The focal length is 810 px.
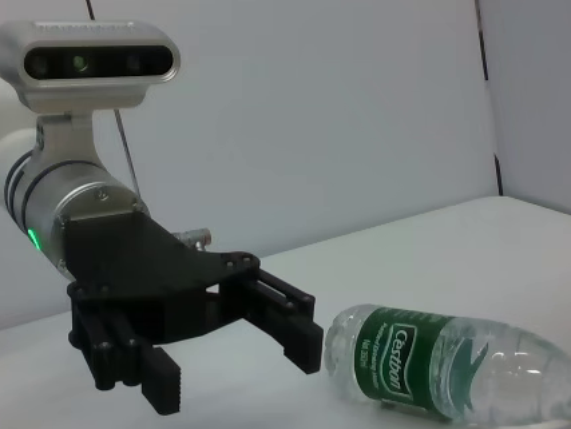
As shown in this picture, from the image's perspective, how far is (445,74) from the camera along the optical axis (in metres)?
0.914

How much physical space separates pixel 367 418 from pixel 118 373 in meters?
0.248

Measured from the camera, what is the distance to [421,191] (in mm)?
942

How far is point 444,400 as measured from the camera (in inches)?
18.44

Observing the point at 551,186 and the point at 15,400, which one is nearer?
the point at 15,400

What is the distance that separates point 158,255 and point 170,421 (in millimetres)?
237

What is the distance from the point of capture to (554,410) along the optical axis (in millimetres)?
451

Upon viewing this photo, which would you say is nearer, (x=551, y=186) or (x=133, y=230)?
(x=133, y=230)

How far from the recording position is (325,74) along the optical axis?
880 mm

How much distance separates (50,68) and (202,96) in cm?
50.9

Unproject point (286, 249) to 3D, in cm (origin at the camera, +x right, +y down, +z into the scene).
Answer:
(0.2, 4.0, 91.8)

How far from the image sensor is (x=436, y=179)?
943 millimetres

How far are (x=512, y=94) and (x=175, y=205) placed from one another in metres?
0.380

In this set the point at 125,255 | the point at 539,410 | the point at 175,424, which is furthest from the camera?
the point at 175,424

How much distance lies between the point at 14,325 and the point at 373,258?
0.385m

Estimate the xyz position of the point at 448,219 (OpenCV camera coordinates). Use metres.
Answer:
(0.179, 0.006, 0.902)

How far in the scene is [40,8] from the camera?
0.796m

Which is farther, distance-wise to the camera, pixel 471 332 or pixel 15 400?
pixel 15 400

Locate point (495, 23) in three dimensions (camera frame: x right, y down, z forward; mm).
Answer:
(222, -203, 879)

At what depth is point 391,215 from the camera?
3.084 ft

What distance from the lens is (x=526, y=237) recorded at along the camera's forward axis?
795 mm

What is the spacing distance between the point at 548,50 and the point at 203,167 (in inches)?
14.35

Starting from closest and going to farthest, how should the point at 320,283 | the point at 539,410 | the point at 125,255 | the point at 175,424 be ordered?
the point at 125,255
the point at 539,410
the point at 175,424
the point at 320,283
